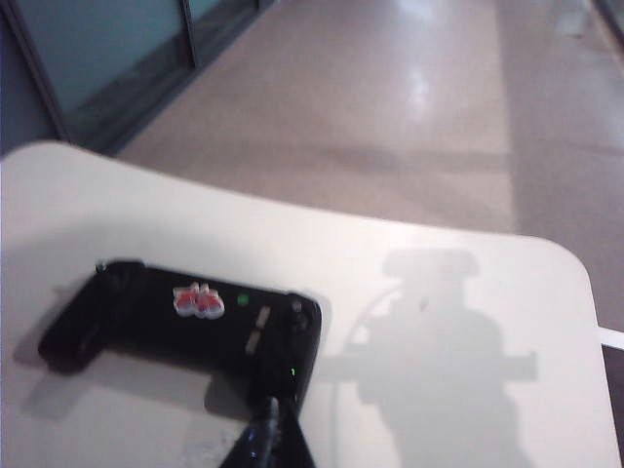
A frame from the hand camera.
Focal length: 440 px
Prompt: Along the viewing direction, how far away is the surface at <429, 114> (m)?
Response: 1.917 meters.

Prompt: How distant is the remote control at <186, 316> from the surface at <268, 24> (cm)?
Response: 257.9 centimeters.

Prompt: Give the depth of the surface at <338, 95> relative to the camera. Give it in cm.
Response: 203.5 centimeters.

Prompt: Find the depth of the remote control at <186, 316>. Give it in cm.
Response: 38.3 centimeters.

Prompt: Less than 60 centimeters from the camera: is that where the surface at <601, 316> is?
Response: No.

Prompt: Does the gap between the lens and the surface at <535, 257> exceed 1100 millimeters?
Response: No.

